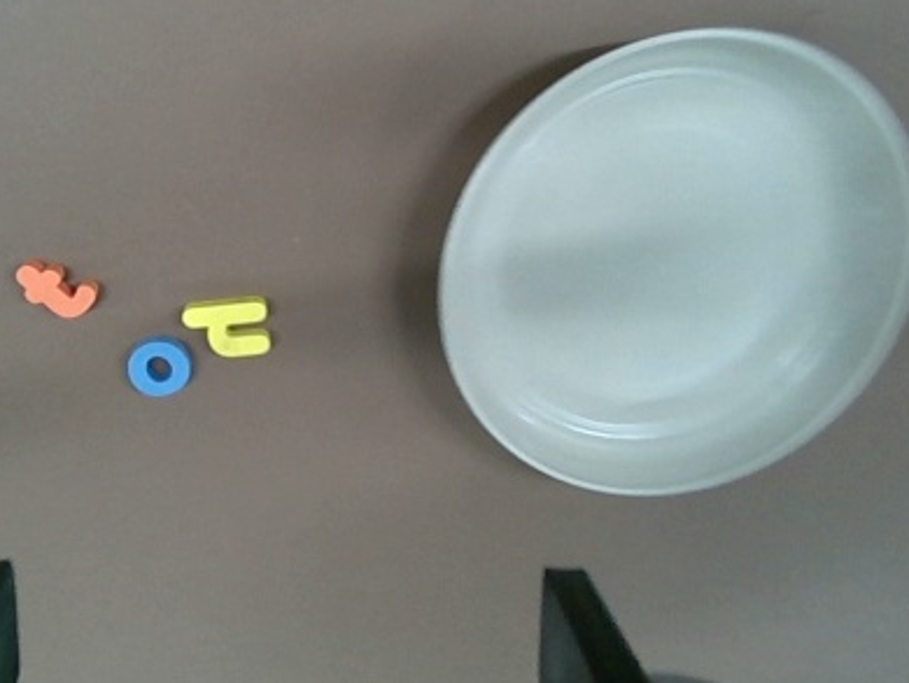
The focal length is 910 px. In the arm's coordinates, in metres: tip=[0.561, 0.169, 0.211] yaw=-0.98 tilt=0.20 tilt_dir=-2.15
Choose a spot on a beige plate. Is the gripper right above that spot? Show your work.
Beige plate: at (681, 257)
Spot straight below the gripper: (271, 251)
Gap right in the image: about 0.172 m
Gap up in the image: about -0.007 m
Image right, in the arm's axes = (cos(yaw), sin(yaw)) = (cos(-0.98), sin(-0.98)) = (0.557, -0.830)
Image up, in the arm's axes = (-sin(yaw), cos(yaw)) = (0.830, 0.557)
Move = gap right * image right + gap up * image up = 0.172 * (0.557, -0.830) + (-0.007) * (0.830, 0.557) = (0.090, -0.147) m
Goal = tip + move = (0.561, 0.169) + (0.090, -0.147) = (0.651, 0.022) m
Distance to move = sqrt(0.090^2 + (-0.147)^2) = 0.172 m
Lined up (within 0.02 m)? 0.172 >= 0.02, so no
